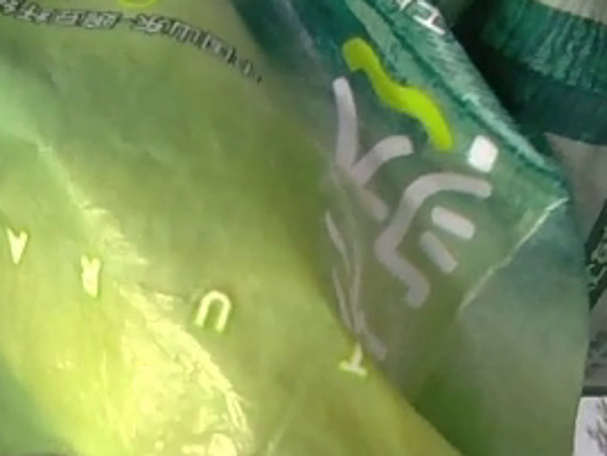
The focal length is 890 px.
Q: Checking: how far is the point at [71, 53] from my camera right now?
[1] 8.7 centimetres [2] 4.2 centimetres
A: 1
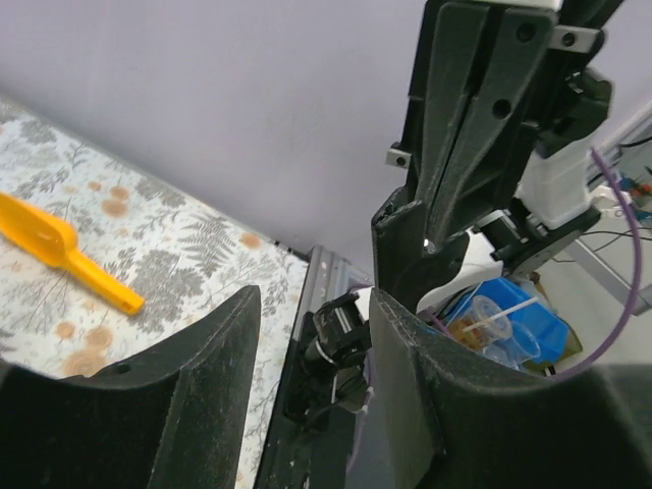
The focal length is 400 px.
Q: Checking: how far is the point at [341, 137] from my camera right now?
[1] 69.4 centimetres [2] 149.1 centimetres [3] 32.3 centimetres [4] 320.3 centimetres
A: 1
